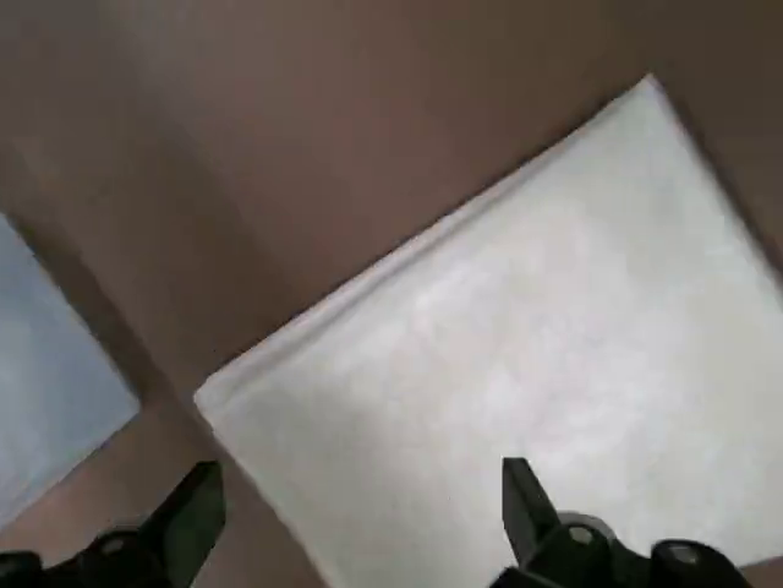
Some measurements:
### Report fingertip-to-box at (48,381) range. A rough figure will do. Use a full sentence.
The box at (48,381) is located 38cm from the end effector's fingertips.

